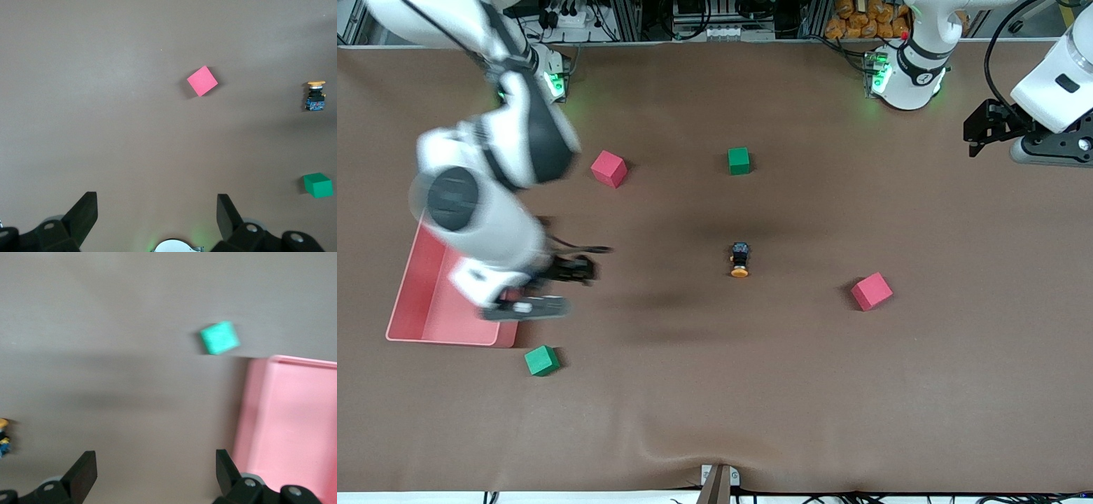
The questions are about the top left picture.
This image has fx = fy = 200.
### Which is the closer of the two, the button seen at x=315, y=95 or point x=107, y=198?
It's the button seen at x=315, y=95.

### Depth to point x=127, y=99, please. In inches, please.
Close to 24.6 in.

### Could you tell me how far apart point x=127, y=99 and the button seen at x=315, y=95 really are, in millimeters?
Looks like 530 mm.

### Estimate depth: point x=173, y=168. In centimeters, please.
Point x=173, y=168 sits about 66.0 cm away.

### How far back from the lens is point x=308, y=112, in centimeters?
Roughly 58.4 cm from the viewpoint.

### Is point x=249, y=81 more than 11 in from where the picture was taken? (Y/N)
Y

